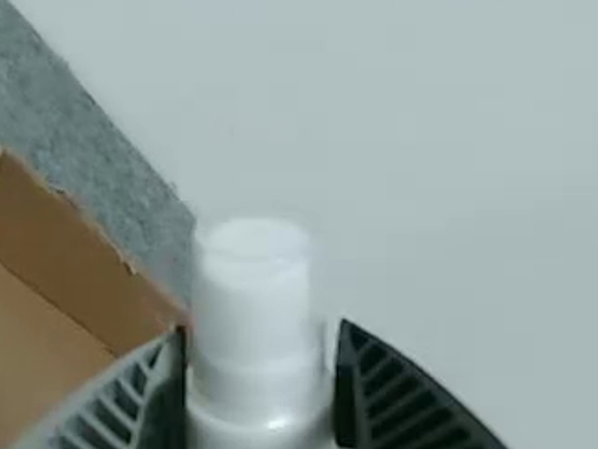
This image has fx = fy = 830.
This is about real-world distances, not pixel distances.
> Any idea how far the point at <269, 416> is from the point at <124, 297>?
roughly 0.241m
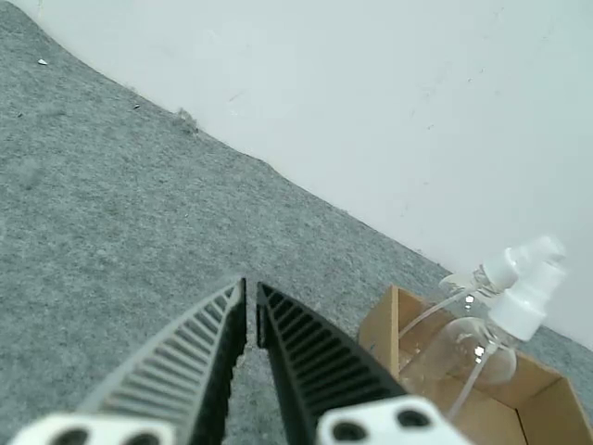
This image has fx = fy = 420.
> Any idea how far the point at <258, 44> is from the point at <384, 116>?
roughly 0.135m
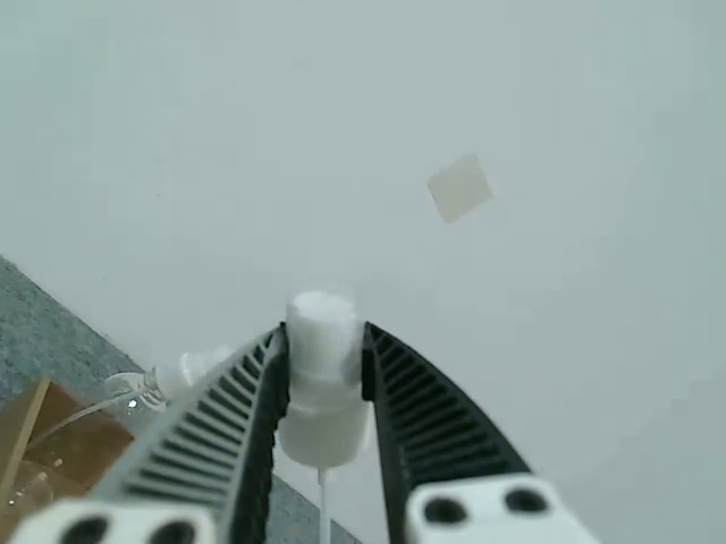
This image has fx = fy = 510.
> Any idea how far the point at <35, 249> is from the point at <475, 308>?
roughly 0.399m
